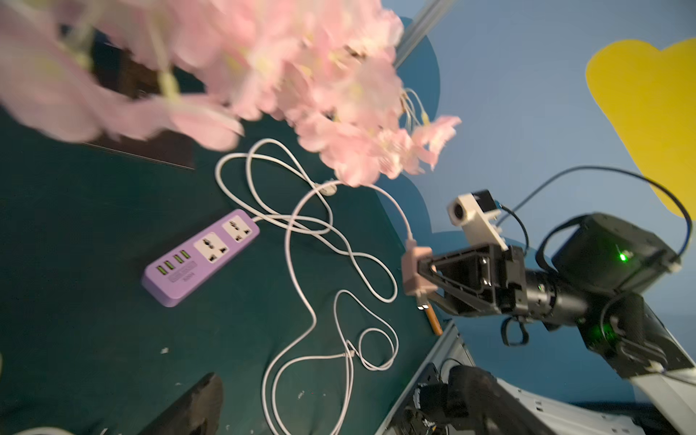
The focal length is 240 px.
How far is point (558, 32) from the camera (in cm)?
51.1
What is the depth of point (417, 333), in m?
0.603
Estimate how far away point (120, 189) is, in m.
0.310
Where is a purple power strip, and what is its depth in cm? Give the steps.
Position in the image: (203, 260)
Edge pixels: (187, 240), (214, 272)
Apparent size = √((214 − 187)² + (272 − 240)²) = 42 px
Actual size ≈ 5.1 cm
Depth = focal length × actual size ÷ apparent size = 240 × 5.1 ÷ 42 = 29.1 cm
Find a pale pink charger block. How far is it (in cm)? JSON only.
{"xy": [415, 271], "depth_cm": 26.8}
